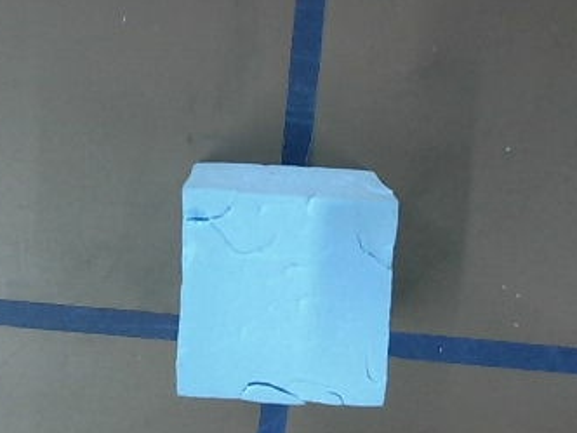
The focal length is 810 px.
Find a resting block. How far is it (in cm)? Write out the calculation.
Location: (289, 246)
Endpoints: (184, 280), (390, 290)
Apparent span = sqrt((390 - 184)**2 + (290 - 280)**2) = 206 px
Actual span ~ 5.9 cm
Depth = focal length * actual span / apparent span = 810 * 5.9 / 206 = 23.2 cm
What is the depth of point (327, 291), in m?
0.23
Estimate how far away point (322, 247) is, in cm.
23.1
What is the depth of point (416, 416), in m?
0.30
